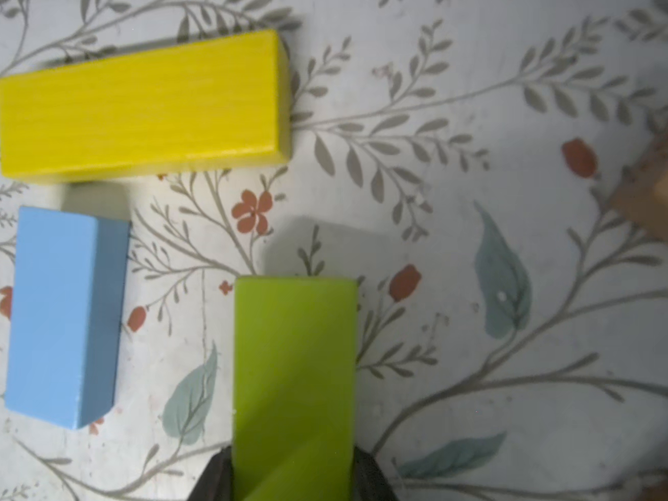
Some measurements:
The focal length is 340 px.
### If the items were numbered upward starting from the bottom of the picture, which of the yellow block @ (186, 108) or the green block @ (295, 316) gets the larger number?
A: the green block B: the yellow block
B

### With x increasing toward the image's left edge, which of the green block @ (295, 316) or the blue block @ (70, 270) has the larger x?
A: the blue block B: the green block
A

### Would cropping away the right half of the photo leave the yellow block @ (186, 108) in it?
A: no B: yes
B

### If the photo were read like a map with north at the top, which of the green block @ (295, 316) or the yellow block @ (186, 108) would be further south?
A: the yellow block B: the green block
B

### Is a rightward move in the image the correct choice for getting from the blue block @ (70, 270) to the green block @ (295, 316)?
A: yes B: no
A

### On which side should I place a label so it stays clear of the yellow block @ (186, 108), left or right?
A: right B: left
A

